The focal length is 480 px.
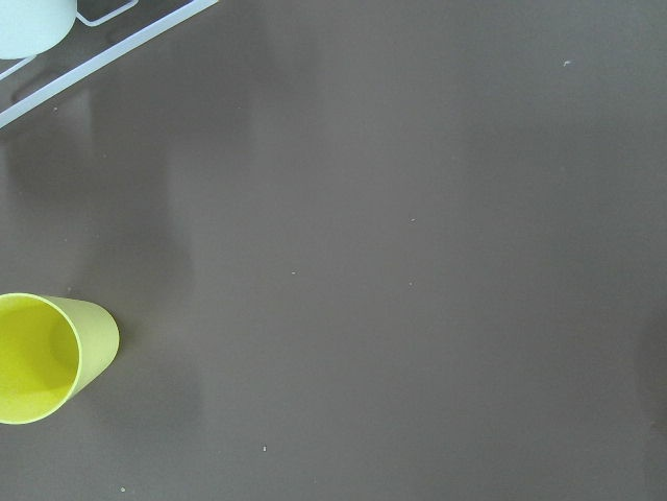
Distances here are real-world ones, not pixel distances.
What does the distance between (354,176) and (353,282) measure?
0.081m

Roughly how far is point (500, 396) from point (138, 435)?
0.905ft

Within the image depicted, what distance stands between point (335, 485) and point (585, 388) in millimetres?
207

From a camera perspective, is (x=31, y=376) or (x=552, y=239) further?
(x=552, y=239)

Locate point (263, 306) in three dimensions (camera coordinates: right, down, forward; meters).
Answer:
(-0.054, 0.040, 0.369)

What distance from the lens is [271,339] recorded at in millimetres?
368

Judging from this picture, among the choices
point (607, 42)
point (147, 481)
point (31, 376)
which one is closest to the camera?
point (31, 376)

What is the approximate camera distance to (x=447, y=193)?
378mm

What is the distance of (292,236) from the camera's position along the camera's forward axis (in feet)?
1.219

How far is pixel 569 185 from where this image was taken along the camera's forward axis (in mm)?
382

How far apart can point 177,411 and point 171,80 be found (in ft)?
0.824

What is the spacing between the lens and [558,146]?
383 millimetres

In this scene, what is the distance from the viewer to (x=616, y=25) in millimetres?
389

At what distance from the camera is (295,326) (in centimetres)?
36.9

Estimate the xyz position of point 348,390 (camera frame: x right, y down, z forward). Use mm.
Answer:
(11, 104, 369)

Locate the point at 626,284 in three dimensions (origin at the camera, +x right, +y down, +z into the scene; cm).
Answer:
(23.1, 2.4, 38.1)

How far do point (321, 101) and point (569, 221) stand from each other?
216mm

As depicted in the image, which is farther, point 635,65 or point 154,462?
point 635,65

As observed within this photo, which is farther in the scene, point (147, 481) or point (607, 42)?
point (607, 42)

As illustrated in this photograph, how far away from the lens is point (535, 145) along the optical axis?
38.2 cm

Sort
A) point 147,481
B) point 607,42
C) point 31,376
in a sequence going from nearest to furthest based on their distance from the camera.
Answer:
point 31,376
point 147,481
point 607,42

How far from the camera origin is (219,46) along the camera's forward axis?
0.375 m

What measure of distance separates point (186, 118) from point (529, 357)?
0.323 metres
